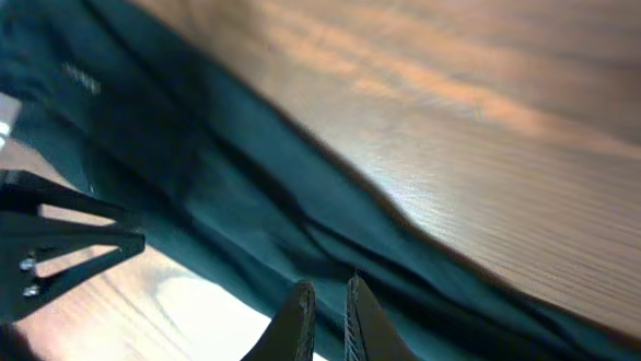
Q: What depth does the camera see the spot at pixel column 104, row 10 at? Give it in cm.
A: The spot at pixel column 104, row 10 sits about 32.2 centimeters away.
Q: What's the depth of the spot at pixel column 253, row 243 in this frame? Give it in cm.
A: That's 27.3 centimeters.
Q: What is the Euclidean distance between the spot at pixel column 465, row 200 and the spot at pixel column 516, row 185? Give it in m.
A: It's about 0.030 meters.
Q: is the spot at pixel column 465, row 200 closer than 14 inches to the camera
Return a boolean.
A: true
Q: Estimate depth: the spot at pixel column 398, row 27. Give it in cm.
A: Estimated at 22.2 centimeters.
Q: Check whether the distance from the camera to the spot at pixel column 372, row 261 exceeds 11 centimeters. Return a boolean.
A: true
